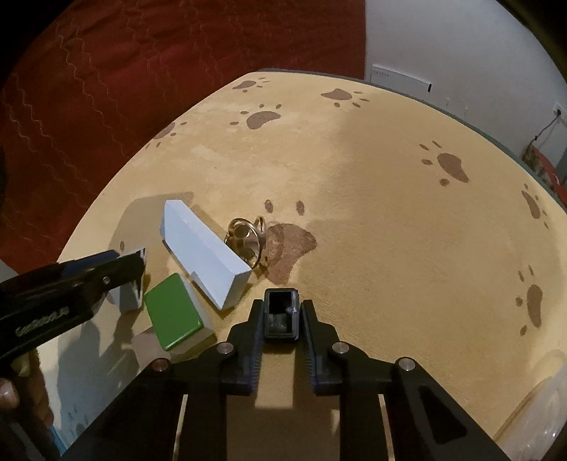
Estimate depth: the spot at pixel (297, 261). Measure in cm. 14.1 cm
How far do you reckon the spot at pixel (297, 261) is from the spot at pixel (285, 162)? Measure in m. 0.094 m
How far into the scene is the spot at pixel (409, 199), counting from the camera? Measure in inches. 5.9 in
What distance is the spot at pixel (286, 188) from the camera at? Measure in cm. 16.9 cm
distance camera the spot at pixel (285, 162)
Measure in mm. 182 mm
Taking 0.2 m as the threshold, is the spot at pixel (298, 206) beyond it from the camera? no
